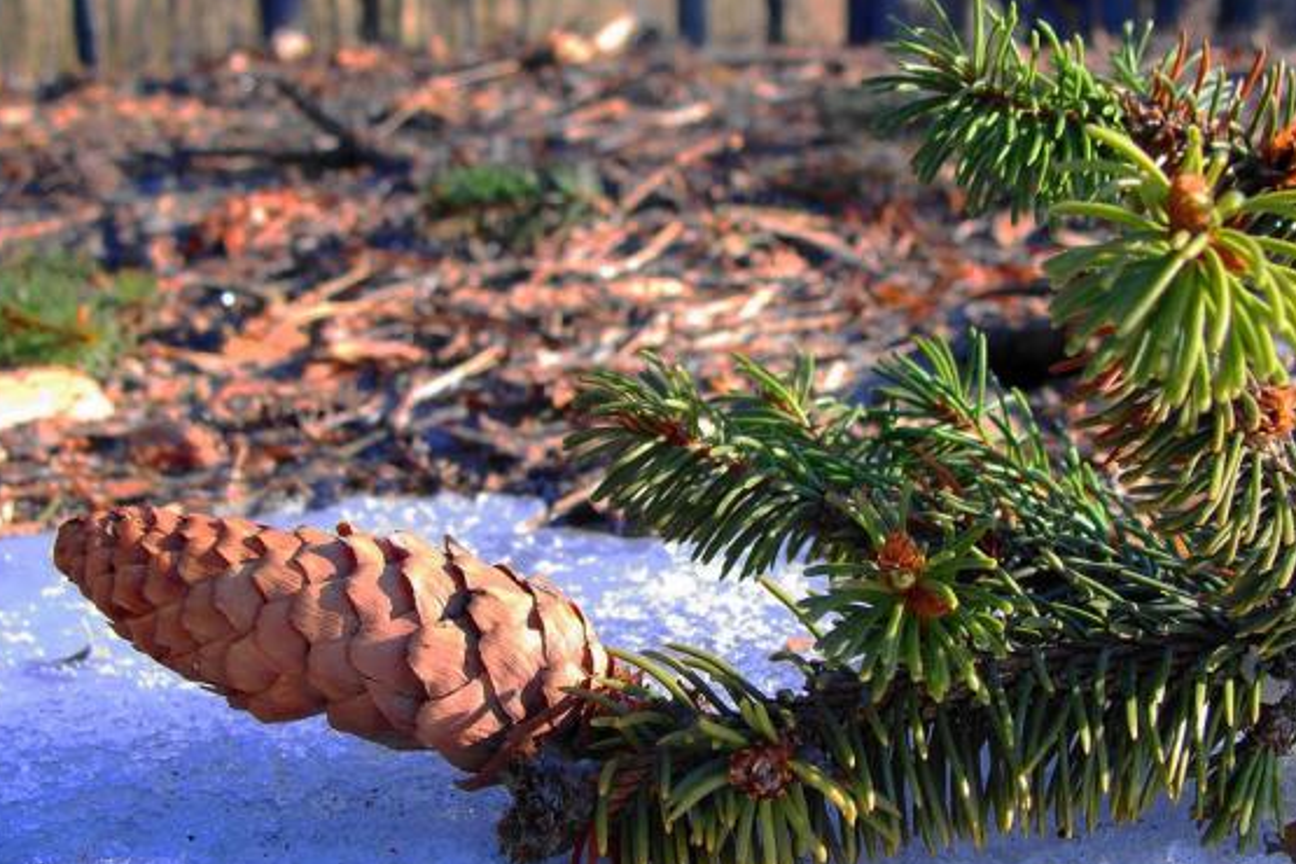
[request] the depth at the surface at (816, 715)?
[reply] 450 millimetres
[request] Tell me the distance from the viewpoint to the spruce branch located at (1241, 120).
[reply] 458 millimetres
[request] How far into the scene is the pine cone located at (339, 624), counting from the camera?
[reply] 443 millimetres
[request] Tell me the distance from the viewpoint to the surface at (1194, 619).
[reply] 453 millimetres
